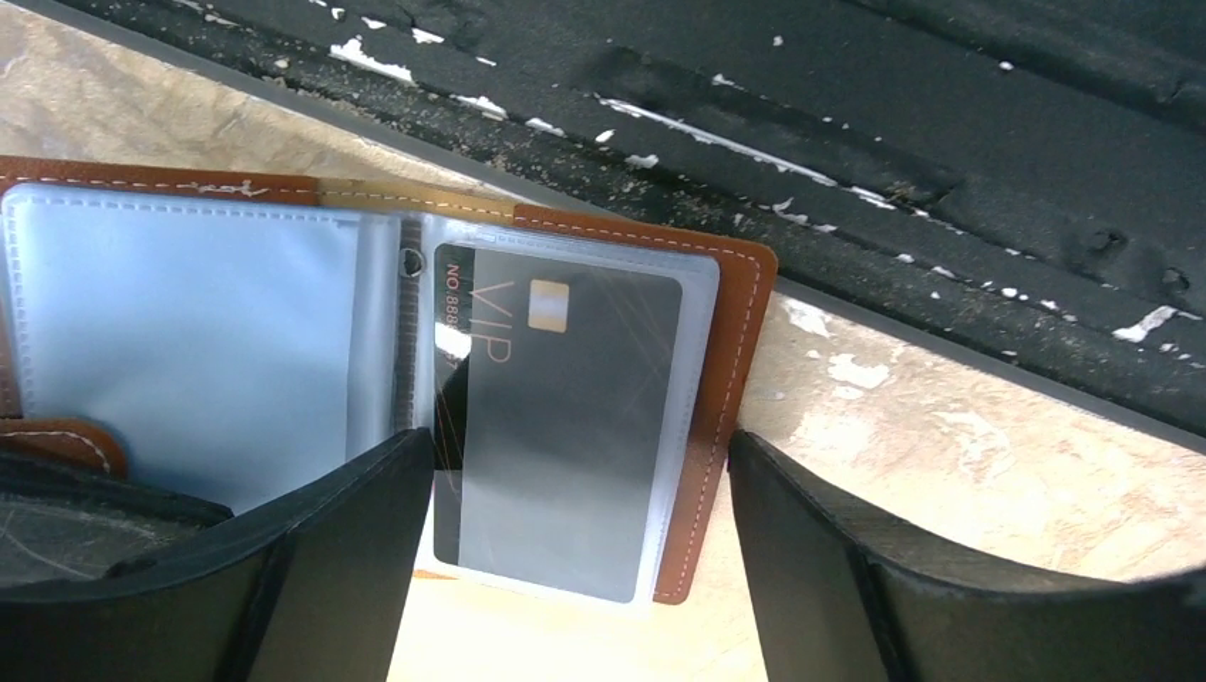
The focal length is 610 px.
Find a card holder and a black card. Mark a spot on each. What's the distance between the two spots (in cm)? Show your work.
Card holder: at (415, 212), depth ≈ 12.7 cm
Black card: at (555, 327), depth ≈ 12.8 cm
Offset across the image ≈ 3.8 cm
Depth offset = 12.8 - 12.7 = 0.1 cm
Straight-line distance = √(offset across the image² + depth offset²) = √(3.8² + 0.1²) = 3.8 cm
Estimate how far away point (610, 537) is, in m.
0.145
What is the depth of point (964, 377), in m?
0.139
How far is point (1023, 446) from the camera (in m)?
0.144
